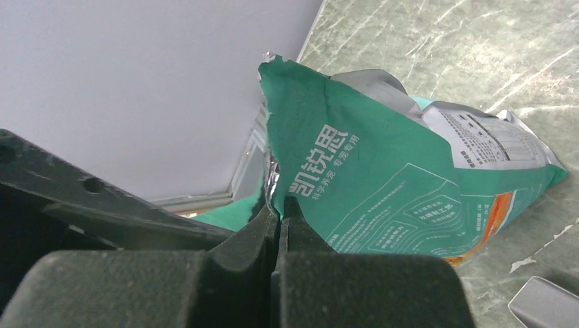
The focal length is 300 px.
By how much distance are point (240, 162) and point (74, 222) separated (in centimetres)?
66.5

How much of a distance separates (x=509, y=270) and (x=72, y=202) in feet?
1.467

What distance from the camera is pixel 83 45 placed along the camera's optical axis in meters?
0.450

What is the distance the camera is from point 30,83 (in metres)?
0.449

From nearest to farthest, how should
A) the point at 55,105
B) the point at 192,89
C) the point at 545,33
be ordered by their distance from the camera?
1. the point at 545,33
2. the point at 55,105
3. the point at 192,89

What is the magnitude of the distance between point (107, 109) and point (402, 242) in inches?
22.03

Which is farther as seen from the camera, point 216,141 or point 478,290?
point 216,141

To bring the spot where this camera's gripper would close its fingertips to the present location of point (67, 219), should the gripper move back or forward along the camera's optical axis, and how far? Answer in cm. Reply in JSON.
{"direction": "back", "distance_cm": 2.2}

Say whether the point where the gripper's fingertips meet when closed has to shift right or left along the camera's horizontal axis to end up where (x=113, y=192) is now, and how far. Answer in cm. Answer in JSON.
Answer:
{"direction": "left", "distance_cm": 7.8}

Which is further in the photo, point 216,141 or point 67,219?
point 216,141

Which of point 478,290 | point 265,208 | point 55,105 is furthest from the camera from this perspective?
point 55,105

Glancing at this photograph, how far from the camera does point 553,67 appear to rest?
12.84 inches

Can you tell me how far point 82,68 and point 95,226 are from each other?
1.505 ft

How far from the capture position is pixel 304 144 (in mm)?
129

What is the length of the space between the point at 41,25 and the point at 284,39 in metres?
0.399

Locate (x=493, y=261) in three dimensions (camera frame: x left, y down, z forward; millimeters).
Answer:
(-254, 126, 375)

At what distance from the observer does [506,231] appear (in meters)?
0.363

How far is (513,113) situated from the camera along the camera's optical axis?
352mm

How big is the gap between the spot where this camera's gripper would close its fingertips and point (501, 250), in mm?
356

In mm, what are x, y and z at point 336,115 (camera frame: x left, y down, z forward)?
(-19, -21, 131)

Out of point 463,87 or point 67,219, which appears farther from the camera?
point 463,87

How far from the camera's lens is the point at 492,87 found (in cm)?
36.9

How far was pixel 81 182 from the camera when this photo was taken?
0.432 feet

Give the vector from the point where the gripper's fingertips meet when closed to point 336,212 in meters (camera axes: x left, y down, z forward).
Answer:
(-0.027, 0.007, 0.002)

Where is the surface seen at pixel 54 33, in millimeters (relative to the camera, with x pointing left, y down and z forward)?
(347, -186, 424)

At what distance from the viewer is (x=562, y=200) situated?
324mm

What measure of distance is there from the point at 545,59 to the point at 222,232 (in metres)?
0.399
